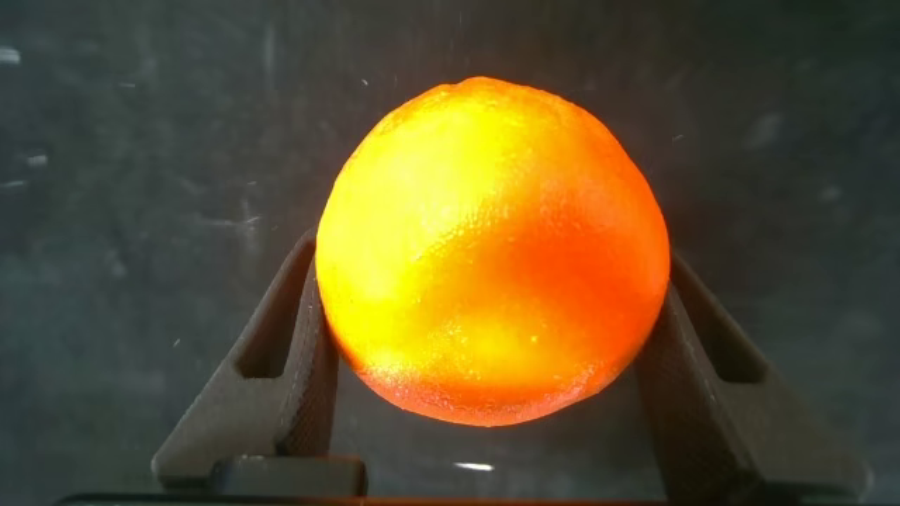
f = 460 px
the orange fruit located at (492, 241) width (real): 6.9 cm
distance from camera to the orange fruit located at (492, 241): 7.7 cm
